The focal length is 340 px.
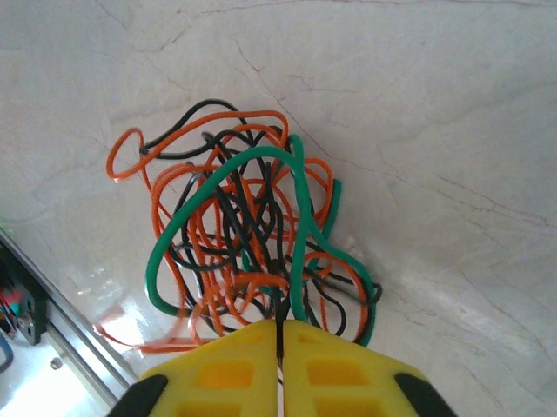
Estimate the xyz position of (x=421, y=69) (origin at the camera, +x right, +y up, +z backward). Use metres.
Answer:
(0.044, 0.042, -0.102)

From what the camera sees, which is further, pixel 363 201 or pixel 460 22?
pixel 363 201

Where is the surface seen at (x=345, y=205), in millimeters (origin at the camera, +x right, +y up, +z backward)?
(26, 2, -125)

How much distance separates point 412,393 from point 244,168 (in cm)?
10.3

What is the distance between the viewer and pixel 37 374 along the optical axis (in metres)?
0.362

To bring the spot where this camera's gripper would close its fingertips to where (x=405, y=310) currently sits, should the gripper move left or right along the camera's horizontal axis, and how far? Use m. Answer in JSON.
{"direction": "right", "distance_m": 0.045}

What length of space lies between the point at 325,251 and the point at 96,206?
0.166m

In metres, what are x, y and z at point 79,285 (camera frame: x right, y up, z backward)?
(-0.149, -0.058, -0.259)

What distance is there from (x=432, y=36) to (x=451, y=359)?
0.105 m

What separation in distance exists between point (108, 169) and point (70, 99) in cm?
5.5

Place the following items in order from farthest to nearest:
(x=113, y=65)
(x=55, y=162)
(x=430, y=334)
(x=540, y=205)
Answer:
1. (x=55, y=162)
2. (x=113, y=65)
3. (x=430, y=334)
4. (x=540, y=205)

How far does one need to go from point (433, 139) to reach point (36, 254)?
1.050 ft

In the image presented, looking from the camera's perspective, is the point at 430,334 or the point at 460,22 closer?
the point at 460,22

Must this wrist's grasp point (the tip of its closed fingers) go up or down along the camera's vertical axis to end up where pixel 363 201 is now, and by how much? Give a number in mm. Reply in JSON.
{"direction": "up", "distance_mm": 38}

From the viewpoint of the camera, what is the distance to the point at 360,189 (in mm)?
121

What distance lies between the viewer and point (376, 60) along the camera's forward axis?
10.8cm

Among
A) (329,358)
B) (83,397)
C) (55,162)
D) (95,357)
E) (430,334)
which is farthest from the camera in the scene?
(83,397)

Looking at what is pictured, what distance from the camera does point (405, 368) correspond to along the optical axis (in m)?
0.066

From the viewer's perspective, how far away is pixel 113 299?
236mm

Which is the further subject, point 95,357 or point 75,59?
point 95,357

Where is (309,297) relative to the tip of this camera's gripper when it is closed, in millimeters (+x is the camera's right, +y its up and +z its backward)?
(13, -1, -49)

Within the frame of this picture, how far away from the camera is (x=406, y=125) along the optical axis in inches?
4.23

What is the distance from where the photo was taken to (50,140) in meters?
0.233

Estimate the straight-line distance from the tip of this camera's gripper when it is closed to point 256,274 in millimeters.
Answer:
29

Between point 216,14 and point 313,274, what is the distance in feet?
0.364

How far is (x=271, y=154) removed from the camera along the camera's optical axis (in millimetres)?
104

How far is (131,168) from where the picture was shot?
17.7 centimetres
